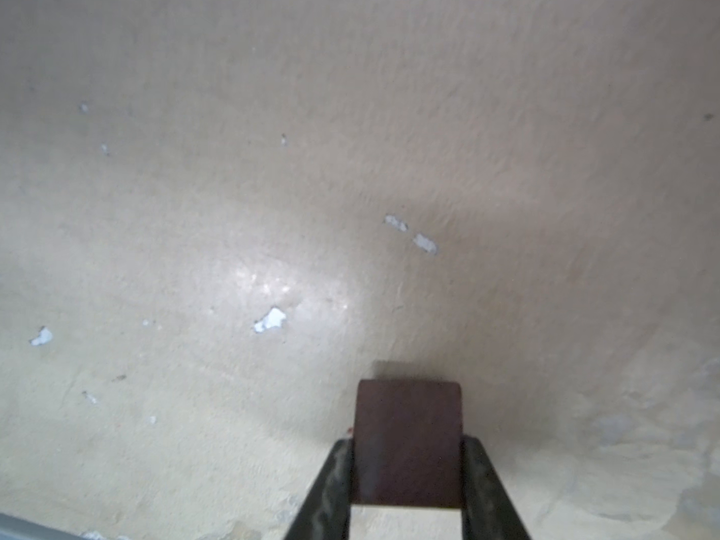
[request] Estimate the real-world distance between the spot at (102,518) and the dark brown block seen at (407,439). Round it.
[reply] 13 centimetres
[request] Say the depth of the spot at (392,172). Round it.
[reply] 9 centimetres
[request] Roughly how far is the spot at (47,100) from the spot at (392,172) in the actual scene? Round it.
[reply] 10 centimetres
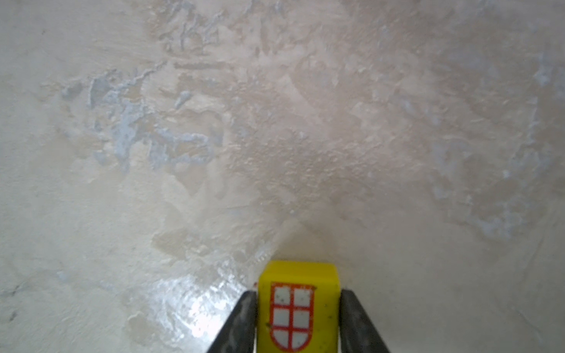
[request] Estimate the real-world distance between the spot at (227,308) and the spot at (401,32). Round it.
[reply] 13 centimetres
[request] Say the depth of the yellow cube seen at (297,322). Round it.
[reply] 9 centimetres
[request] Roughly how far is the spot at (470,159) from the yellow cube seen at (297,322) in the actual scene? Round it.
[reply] 9 centimetres
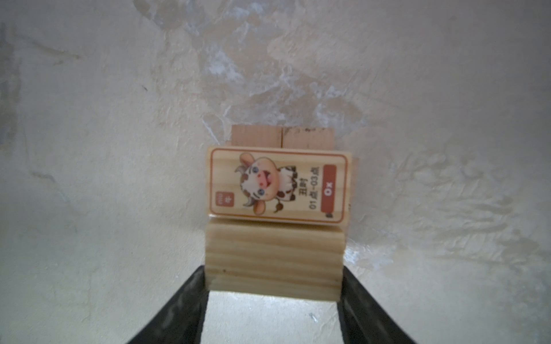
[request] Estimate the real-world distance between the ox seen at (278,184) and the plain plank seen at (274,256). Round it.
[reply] 3 centimetres
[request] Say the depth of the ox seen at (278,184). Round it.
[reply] 8 centimetres
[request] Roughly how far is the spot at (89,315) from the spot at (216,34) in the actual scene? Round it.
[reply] 20 centimetres
